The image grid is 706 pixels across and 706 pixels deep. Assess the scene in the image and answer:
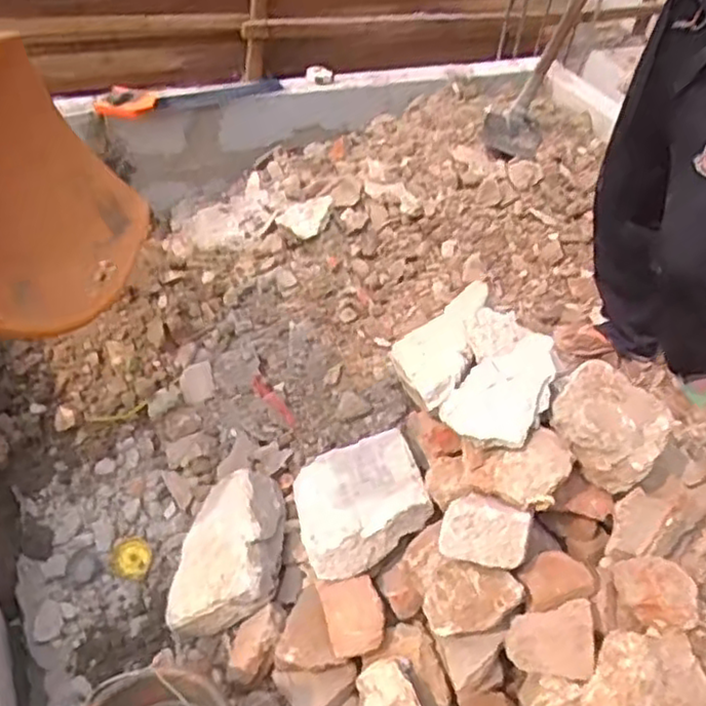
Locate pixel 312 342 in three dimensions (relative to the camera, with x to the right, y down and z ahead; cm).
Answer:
(-7.6, -2.0, 135.1)

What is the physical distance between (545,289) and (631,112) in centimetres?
49.0

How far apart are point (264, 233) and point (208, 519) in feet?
2.719

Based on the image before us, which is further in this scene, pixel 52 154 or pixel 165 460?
pixel 165 460

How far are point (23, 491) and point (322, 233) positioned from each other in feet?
2.748

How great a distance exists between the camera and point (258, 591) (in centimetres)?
107.4

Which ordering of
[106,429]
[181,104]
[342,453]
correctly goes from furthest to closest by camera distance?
1. [181,104]
2. [106,429]
3. [342,453]

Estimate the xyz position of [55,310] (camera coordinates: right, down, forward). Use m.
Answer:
(-0.437, -0.063, 1.058)

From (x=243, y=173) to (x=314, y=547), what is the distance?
1.238 m

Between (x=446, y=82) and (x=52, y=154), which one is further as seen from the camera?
(x=446, y=82)

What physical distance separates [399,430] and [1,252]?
0.650 metres

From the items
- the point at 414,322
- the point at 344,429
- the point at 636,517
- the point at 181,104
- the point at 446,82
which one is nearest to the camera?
the point at 636,517

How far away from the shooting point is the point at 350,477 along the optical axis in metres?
1.075

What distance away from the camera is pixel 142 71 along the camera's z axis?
2224 mm

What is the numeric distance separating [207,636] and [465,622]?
425 millimetres

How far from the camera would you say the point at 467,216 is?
67.25 inches

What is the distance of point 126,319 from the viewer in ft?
4.573

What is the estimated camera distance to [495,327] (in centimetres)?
103.8

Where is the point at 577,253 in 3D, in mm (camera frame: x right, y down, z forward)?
(514, -227, 1650)

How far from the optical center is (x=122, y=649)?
3.692 feet

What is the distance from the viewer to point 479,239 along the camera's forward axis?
5.473 feet

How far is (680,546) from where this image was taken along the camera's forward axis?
1.029 meters

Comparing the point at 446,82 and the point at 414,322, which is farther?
the point at 446,82
